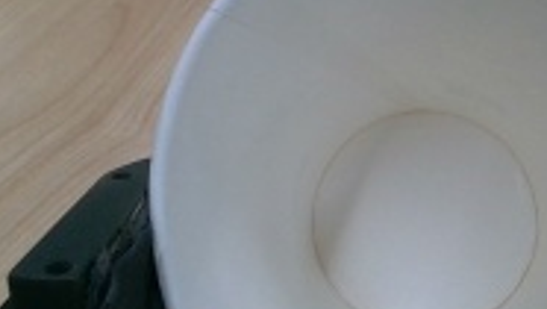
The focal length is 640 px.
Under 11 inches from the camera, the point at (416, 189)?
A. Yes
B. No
A
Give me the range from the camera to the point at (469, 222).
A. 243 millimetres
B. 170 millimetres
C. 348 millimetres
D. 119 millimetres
D
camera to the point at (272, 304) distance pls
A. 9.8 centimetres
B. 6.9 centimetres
A
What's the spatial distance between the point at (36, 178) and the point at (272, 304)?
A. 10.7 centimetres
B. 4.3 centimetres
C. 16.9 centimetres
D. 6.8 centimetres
C
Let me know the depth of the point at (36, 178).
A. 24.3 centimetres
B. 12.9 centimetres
A
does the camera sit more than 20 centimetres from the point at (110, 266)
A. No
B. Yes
A
